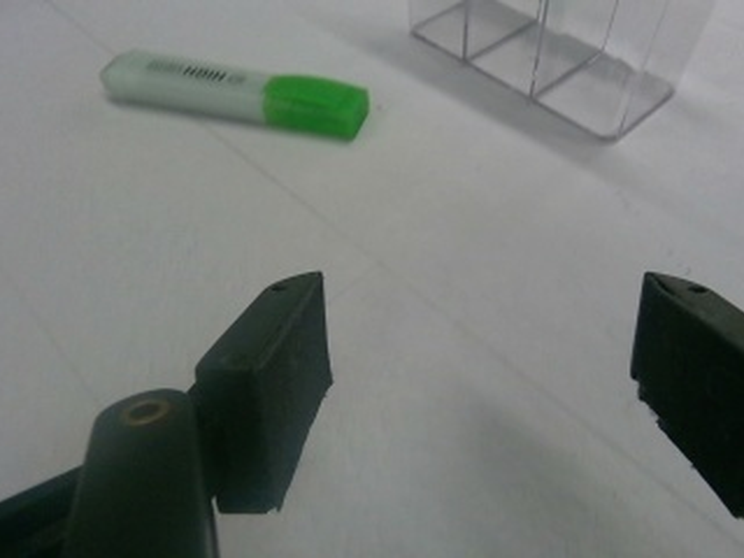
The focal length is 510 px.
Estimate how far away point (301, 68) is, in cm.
24.9
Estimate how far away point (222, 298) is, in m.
0.170
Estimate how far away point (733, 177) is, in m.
0.204
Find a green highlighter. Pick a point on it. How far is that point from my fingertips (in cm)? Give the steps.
Where the fingertips would meet: at (476, 307), depth ~ 11.2 cm
Green highlighter: at (235, 94), depth ~ 21.3 cm
Forward = object depth - fingertip depth = 21.3 - 11.2 = 10.1 cm
Right of the fingertips ~ -9.4 cm
Down from the fingertips ~ -8.4 cm
Total distance = sqrt(forward**2 + right**2 + down**2) = sqrt(10.1**2 + (-9.4)**2 + (-8.4)**2) = 16.2 cm
